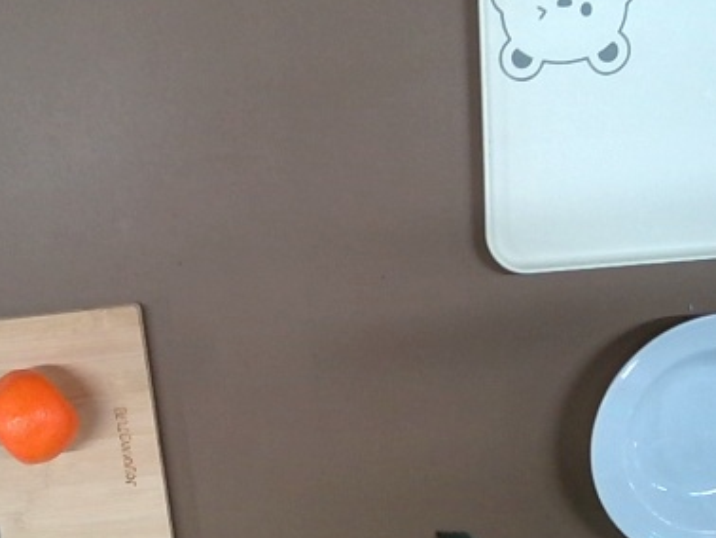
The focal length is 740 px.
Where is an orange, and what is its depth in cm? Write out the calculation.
Pixel: (33, 419)
Edge pixels: (1, 444), (57, 388)
Apparent size = √((57 - 1)² + (444 - 388)²) = 79 px
Actual size ≈ 5.7 cm
Distance from the camera = focal length · actual size / apparent size = 740 · 5.7 / 79 = 53.4 cm
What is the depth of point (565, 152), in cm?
59.2
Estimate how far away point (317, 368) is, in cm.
62.1
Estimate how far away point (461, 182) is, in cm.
59.8
